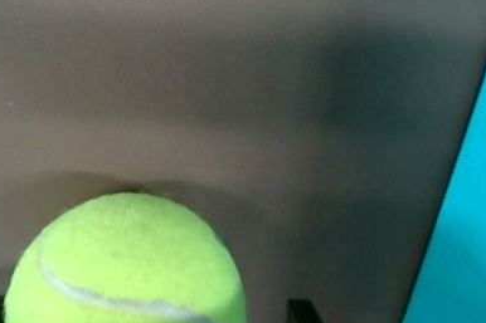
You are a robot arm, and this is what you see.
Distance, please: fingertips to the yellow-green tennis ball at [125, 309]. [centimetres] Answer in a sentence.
The Euclidean distance from the gripper fingertips to the yellow-green tennis ball at [125, 309] is 5.0cm.
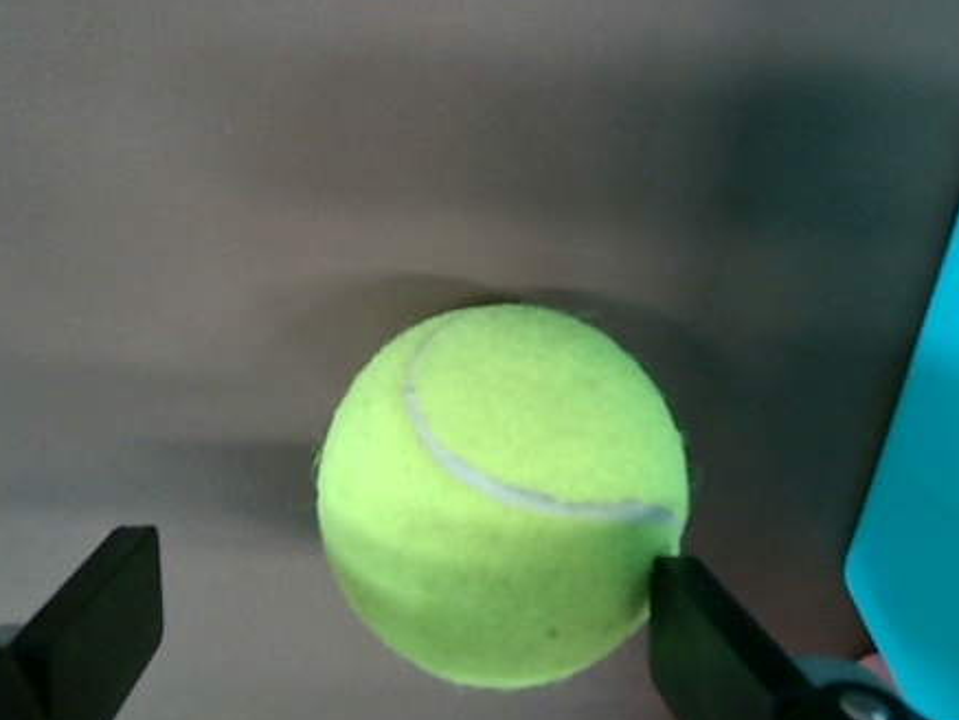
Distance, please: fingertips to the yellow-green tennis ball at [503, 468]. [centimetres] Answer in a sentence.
The Euclidean distance from the gripper fingertips to the yellow-green tennis ball at [503, 468] is 4.3cm.
